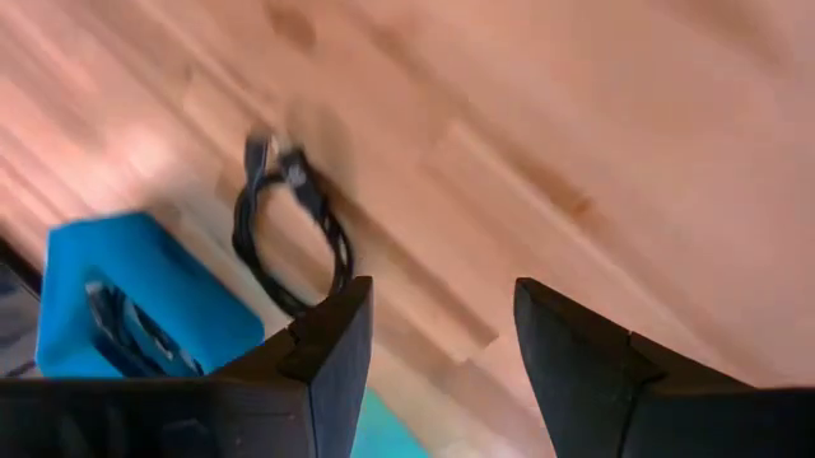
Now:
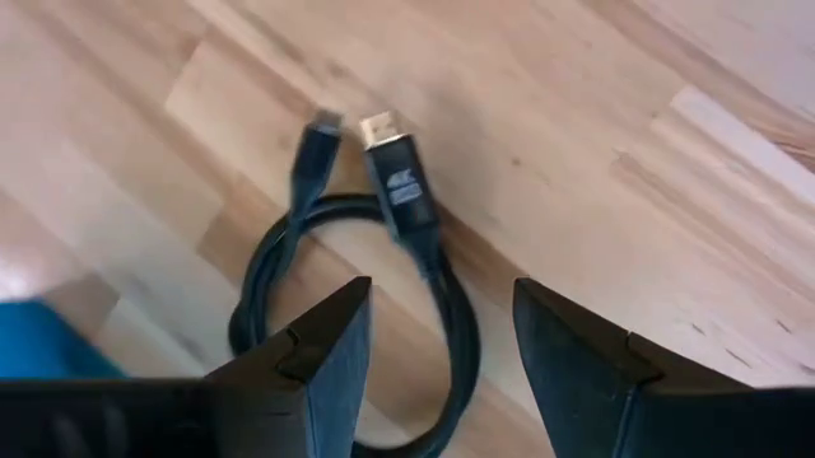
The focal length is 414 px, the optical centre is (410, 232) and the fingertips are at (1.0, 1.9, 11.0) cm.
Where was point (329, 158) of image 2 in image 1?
[262, 156]
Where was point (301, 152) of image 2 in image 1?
[246, 152]
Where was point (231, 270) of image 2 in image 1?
[230, 204]
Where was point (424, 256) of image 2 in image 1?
[313, 211]
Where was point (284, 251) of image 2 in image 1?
[250, 203]
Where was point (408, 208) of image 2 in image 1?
[301, 188]
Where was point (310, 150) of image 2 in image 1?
[250, 154]
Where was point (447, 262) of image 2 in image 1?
[329, 211]
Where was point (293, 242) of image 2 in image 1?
[254, 199]
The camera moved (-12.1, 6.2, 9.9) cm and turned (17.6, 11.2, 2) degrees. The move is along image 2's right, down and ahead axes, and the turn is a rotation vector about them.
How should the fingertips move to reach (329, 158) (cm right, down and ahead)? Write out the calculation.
Same point in image 1: (262, 156)
Lens distortion: small
Corrected for the turn = (262, 156) rotated by (-17.6, -11.2, -2) degrees = (163, 291)
Disparity in x = 163 - 329 = -166 px
Pixels from centre = 163 - 410 = -247 px
Depth = (focal length * move right - pixels from centre * move ahead) / disparity = (414 * (-12.1) - (-247) * 9.9) / (-166) = (-5009.4 - (-2445.3)) / (-166) = -2564.1 / (-166) = 15.4 cm
Right of the camera = (x - centre x) * depth / focal length = (329 - 410) * 15.4 / 414 = -3.0 cm
Down from the camera = (y - centre y) * depth / focal length = (158 - 232) * 15.4 / 414 = -2.8 cm
Offset = (right, down, depth) - fingertips = (-3.0, -2.8, 15.4) - (1.0, 1.9, 11.0) = (-4.0, -4.7, 4.4) cm
Between the fingers? no
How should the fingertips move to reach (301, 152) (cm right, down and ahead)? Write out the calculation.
Same point in image 1: (246, 152)
Lens distortion: small
Corrected for the turn = (246, 152) rotated by (-17.6, -11.2, -2) degrees = (144, 287)
Disparity in x = 144 - 301 = -157 px
Pixels from centre = 144 - 410 = -266 px
Depth = (focal length * move right - pixels from centre * move ahead) / disparity = (414 * (-12.1) - (-266) * 9.9) / (-157) = (-5009.4 - (-2633.4)) / (-157) = -2376 / (-157) = 15.1 cm
Right of the camera = (x - centre x) * depth / focal length = (301 - 410) * 15.1 / 414 = -4.0 cm
Down from the camera = (y - centre y) * depth / focal length = (152 - 232) * 15.1 / 414 = -2.9 cm
Offset = (right, down, depth) - fingertips = (-4.0, -2.9, 15.1) - (1.0, 1.9, 11.0) = (-5.0, -4.8, 4.1) cm
Between the fingers? no
